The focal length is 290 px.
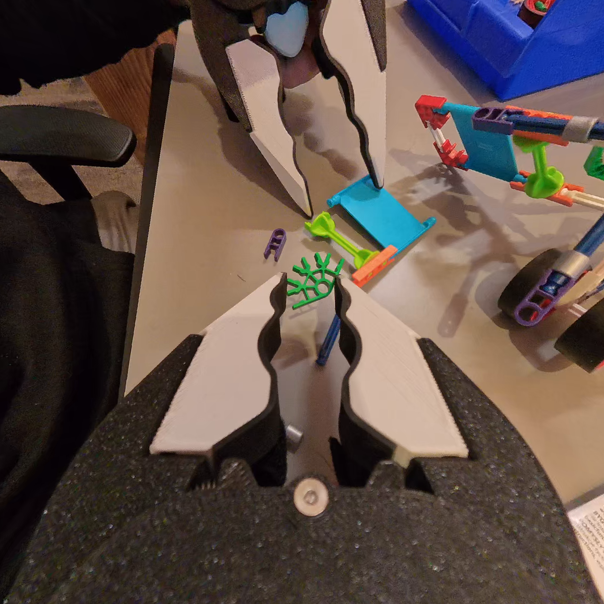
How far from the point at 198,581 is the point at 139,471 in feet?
0.083

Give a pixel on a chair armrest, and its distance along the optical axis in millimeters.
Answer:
(53, 132), 423 millimeters

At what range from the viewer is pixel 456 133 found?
0.247 metres

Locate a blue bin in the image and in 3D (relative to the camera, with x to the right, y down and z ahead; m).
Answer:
(493,53), at (0.154, -0.197, 0.232)

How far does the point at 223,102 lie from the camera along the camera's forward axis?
0.275 meters

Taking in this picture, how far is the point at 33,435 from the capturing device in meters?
0.202

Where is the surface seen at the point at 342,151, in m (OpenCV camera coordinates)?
(0.035, -0.124, 0.245)

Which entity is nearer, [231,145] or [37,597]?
[37,597]

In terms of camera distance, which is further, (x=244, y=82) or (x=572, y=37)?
(x=572, y=37)

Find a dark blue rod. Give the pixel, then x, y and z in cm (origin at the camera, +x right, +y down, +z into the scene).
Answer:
[329,337], at (1.7, 2.2, 17.6)

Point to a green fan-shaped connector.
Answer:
(313, 280)

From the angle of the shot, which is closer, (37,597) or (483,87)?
(37,597)

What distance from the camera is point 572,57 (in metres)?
0.234

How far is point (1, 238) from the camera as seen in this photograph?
0.212 m

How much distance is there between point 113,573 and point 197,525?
0.012 metres

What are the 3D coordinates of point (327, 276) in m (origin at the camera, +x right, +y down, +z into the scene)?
(0.015, -0.014, 0.163)

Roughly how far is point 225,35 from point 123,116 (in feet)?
2.261

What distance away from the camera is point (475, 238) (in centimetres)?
20.5

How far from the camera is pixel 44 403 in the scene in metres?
0.207

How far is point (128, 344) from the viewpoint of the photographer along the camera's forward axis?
20.1 cm

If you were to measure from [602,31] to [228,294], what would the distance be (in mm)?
347
